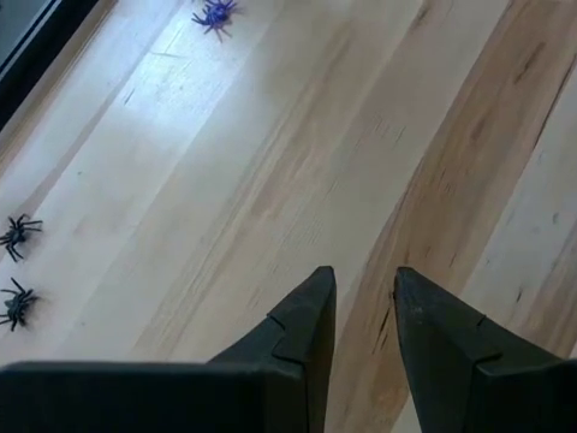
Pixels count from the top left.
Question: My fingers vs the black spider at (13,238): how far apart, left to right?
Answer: left by 22.6 centimeters

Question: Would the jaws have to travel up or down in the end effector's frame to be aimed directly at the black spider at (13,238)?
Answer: down

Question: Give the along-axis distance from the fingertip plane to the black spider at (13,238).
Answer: 14.3 centimeters

